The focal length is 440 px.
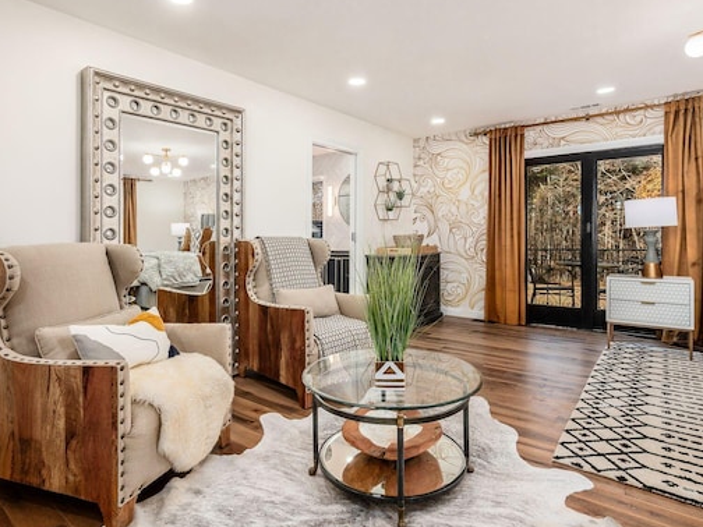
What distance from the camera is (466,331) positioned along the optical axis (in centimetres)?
485

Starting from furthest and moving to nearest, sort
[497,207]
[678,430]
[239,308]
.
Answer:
[497,207]
[239,308]
[678,430]

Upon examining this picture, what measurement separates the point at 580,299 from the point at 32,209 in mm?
5038

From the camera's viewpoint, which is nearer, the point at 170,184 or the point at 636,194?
the point at 170,184

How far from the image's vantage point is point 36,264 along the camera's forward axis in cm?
192

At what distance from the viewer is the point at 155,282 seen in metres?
2.96

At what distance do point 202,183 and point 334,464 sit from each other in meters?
2.21

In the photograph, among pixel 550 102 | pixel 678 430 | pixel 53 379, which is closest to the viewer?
pixel 53 379

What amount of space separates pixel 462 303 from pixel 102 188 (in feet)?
14.1

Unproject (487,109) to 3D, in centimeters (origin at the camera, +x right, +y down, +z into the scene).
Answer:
(140, -160, 449)

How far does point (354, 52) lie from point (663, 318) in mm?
3321

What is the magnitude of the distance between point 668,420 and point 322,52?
10.3 ft

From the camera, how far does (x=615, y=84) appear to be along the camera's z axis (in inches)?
148

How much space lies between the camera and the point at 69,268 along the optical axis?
2055 millimetres

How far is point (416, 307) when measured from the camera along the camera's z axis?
185 centimetres

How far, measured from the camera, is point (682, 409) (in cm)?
265

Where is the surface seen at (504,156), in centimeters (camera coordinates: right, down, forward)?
(178, -125, 508)

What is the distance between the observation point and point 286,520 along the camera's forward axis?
5.33 ft

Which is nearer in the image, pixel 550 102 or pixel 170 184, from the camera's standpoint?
pixel 170 184

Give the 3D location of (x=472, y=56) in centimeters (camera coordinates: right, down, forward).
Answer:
(87, -150, 312)

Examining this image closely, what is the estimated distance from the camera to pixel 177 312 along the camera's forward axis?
312 centimetres

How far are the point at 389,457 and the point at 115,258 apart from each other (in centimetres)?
171

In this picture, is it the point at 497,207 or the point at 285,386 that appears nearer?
the point at 285,386
